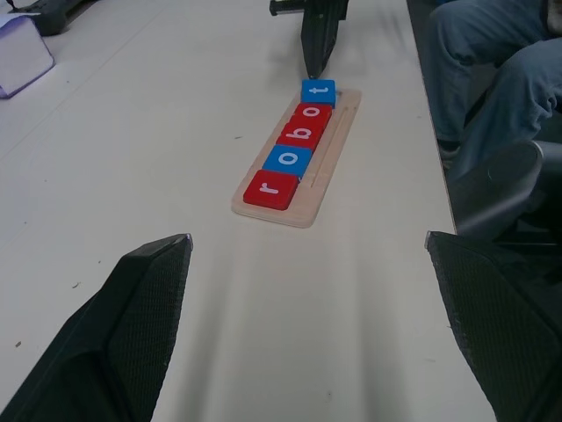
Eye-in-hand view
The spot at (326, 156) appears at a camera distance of 10.5 inches.
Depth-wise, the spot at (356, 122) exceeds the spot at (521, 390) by 9.1 inches.
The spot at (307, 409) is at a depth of 6.1 inches.
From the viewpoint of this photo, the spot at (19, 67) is 15.9 inches away.
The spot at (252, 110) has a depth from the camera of 12.7 inches.
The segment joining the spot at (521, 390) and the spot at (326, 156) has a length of 8.5 inches.
